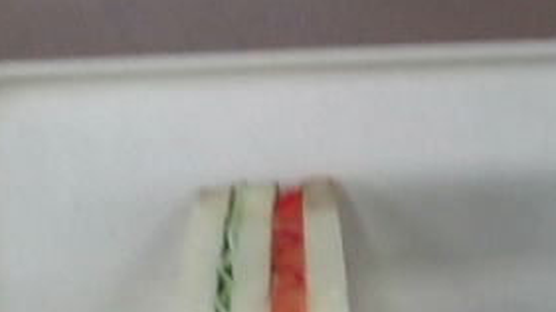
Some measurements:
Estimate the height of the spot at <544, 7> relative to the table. 0.000 meters
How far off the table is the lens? 0.259 meters
